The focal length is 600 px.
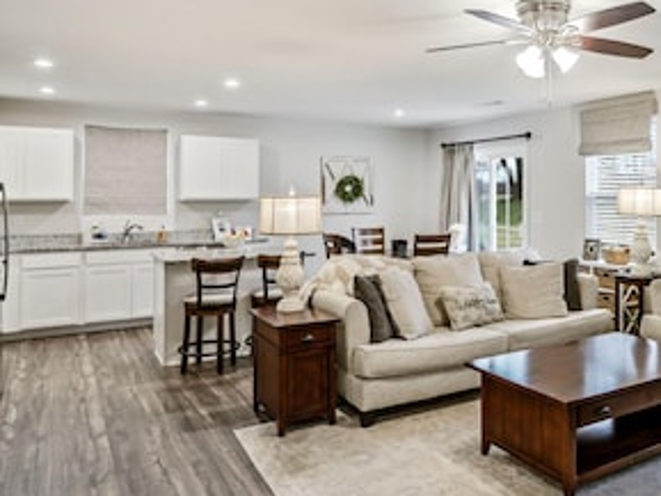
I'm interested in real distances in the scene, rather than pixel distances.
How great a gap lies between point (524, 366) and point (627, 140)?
11.3ft

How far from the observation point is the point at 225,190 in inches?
306

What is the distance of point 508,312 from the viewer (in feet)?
15.7

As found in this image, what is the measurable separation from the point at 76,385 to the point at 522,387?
3638mm

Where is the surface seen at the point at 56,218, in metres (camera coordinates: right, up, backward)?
(-2.96, 0.39, -7.37)

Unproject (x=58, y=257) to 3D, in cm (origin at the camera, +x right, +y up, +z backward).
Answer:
(-270, -4, -683)

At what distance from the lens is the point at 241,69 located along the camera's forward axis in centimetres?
506

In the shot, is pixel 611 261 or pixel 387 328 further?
pixel 611 261

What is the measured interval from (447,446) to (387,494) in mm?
618

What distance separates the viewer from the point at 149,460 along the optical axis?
373 cm

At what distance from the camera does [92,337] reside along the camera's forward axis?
6914mm

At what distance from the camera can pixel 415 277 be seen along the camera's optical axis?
15.1ft

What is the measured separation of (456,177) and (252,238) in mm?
2957

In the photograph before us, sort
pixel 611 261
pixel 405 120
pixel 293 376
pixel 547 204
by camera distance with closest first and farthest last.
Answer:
pixel 293 376
pixel 611 261
pixel 547 204
pixel 405 120

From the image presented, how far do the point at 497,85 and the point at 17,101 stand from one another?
5.24 m

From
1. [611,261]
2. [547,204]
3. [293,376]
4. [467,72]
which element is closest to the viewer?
[293,376]

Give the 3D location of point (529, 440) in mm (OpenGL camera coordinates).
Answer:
(1054, -988, -3089)

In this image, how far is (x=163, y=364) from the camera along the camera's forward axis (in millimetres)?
5665

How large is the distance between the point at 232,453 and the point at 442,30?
2.82 meters

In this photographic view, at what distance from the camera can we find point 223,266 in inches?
204

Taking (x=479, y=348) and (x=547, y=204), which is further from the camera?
(x=547, y=204)

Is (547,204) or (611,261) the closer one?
(611,261)

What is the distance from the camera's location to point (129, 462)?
12.2 ft
